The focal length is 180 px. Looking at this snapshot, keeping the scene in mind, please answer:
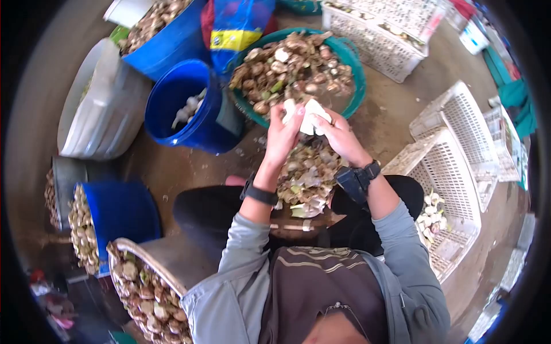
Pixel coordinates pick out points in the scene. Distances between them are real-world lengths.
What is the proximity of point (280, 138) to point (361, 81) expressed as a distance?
1.738ft

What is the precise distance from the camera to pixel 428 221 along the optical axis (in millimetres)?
588

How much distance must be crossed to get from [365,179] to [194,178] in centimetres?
80.4

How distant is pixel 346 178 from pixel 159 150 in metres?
1.06

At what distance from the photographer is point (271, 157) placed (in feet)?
1.05

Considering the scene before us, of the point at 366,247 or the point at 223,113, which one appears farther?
the point at 223,113

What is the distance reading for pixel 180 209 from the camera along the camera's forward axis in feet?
1.35

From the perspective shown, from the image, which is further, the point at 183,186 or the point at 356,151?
the point at 183,186

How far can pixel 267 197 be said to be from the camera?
1.093 feet

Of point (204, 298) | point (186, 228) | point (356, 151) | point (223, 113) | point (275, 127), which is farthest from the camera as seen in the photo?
point (223, 113)

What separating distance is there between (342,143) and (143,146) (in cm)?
124.6

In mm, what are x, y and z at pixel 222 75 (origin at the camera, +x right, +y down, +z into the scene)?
(-263, -516, 796)

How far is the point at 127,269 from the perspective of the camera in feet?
1.25

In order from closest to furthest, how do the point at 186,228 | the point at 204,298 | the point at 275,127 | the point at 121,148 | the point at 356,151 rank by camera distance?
1. the point at 204,298
2. the point at 356,151
3. the point at 275,127
4. the point at 186,228
5. the point at 121,148

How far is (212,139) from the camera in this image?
69.8 cm

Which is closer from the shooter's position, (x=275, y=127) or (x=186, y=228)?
(x=275, y=127)

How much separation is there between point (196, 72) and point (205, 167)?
0.49 m

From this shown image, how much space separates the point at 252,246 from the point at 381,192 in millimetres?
258

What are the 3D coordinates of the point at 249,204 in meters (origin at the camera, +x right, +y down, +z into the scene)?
(-0.044, 0.058, 0.328)

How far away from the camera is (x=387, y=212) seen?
0.28 metres

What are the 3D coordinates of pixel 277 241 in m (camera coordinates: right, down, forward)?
(0.016, 0.224, 0.561)

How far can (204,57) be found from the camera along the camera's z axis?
684 mm

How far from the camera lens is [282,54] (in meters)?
0.56
